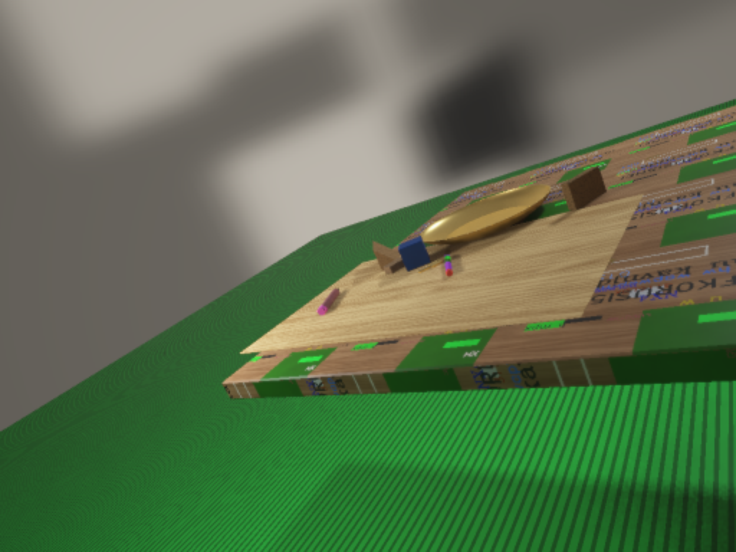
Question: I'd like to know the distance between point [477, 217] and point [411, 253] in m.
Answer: Approximately 0.232 m

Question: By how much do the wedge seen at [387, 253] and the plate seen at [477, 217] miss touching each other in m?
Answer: Approximately 0.055 m

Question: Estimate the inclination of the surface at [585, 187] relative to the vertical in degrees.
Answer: Approximately 0 deg

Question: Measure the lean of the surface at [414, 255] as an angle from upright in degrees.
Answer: Approximately 0 deg

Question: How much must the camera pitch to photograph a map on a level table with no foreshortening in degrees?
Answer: Approximately 77 deg

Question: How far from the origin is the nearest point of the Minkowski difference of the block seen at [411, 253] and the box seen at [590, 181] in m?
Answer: Approximately 0.235 m

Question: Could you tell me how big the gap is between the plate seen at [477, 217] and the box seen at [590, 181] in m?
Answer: Approximately 0.044 m

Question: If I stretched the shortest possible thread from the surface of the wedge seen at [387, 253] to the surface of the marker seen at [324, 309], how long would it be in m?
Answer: Approximately 0.088 m

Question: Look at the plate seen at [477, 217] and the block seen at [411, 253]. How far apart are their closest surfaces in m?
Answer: Approximately 0.008 m

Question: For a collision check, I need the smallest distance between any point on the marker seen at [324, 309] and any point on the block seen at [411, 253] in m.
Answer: Approximately 0.130 m

